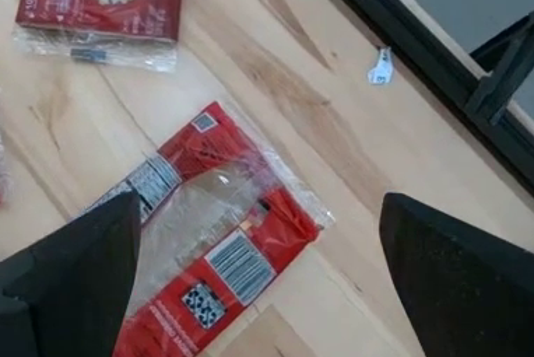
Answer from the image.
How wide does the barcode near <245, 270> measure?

about 3.7 centimetres

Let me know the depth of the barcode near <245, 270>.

about 26.6 centimetres

